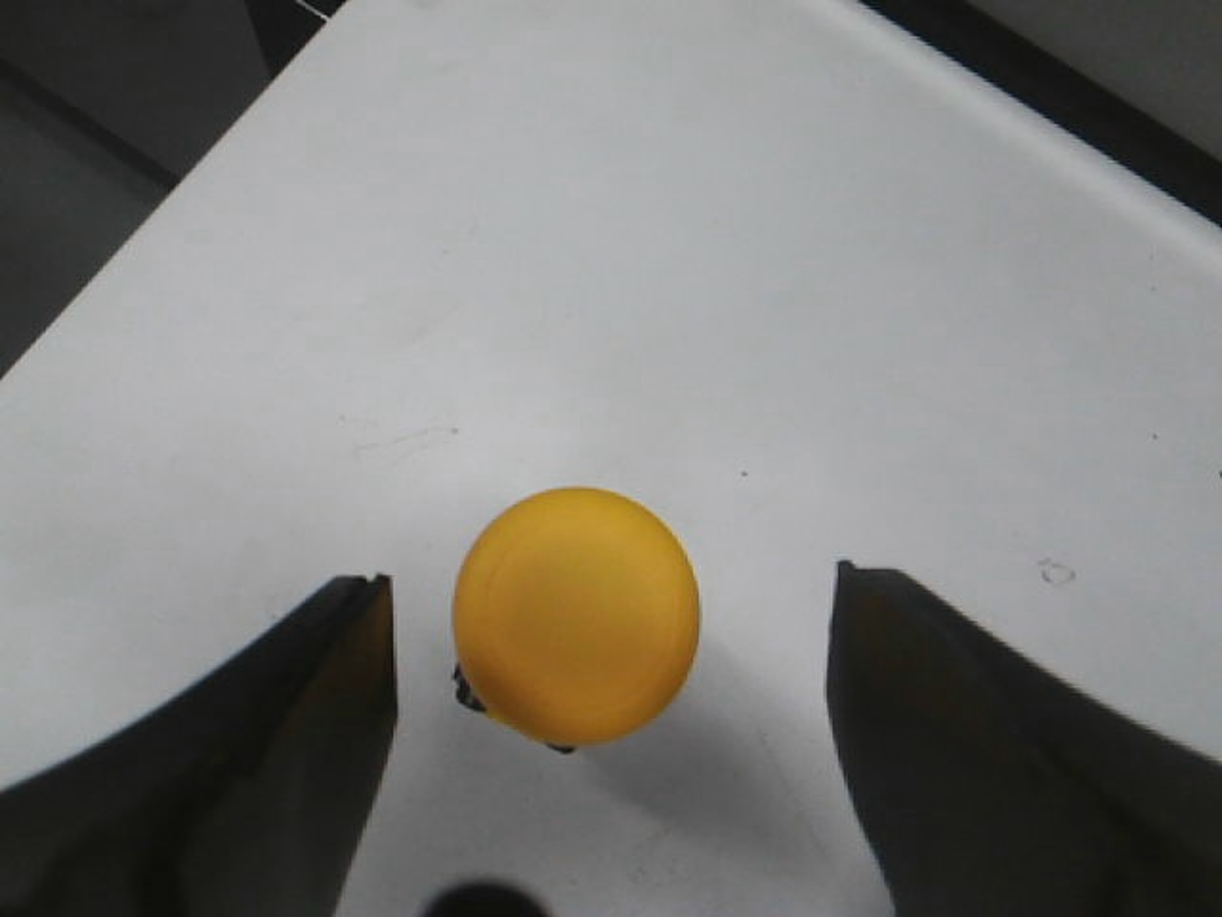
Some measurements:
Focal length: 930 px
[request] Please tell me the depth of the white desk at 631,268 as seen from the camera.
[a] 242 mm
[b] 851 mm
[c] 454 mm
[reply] a
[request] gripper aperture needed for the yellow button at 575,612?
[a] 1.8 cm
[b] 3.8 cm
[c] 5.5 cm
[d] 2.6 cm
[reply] b
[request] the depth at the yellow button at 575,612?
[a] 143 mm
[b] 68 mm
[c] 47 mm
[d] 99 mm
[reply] a
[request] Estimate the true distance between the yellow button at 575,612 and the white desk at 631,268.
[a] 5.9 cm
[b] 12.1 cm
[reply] b
